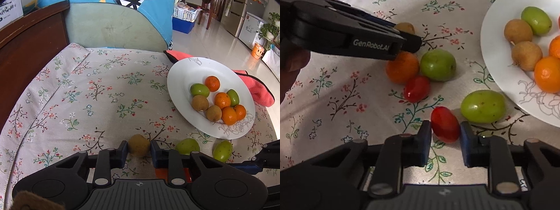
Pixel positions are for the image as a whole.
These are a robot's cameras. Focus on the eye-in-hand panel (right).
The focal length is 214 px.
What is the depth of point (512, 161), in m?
0.07
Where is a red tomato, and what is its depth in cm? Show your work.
Location: (445, 124)
Endpoints: (439, 106), (450, 142)
Span in pixels = √((450 − 439)² + (142 − 106)²) = 38 px
Physical span ≈ 2.6 cm
Depth = focal length × physical span / span in pixels = 214 × 2.6 / 38 = 14.6 cm
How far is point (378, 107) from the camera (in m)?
0.20
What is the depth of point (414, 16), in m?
0.27
